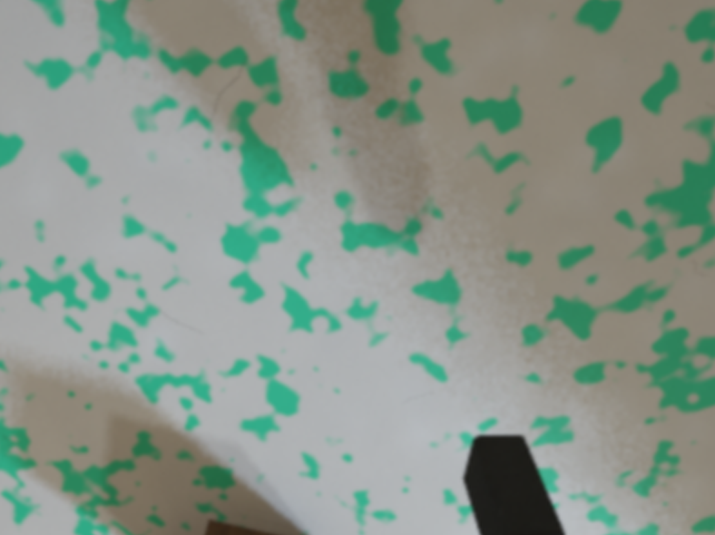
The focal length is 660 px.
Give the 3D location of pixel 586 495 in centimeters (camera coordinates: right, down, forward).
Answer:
(5.7, 5.7, 16.9)

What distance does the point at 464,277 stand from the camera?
0.475ft

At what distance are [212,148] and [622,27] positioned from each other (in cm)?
7.7

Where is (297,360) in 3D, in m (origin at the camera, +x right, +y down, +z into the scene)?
(-0.014, 0.022, 0.154)

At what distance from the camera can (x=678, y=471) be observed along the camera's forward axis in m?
0.165

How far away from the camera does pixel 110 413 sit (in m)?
0.162

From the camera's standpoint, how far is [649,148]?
13.3 centimetres

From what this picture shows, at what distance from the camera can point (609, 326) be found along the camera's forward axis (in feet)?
0.489

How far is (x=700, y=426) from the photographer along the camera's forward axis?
6.28 inches

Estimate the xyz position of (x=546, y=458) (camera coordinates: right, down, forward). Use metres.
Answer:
(0.046, 0.047, 0.164)

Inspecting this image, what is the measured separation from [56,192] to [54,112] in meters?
0.017

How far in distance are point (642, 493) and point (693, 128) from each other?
90mm

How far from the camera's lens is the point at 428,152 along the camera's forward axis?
13.4 cm

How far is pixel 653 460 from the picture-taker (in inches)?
6.45

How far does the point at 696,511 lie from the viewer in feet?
0.559
